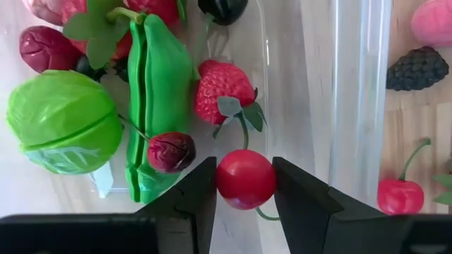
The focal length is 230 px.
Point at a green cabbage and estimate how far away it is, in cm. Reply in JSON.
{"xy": [63, 120], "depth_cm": 9.8}
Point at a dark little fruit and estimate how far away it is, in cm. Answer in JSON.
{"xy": [170, 152], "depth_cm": 10.6}
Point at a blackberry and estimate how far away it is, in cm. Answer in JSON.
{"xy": [417, 68], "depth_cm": 12.3}
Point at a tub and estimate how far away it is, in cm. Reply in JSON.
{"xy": [357, 85], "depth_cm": 13.5}
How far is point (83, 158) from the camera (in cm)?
10.8
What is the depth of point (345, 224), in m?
0.05
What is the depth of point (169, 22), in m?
0.11
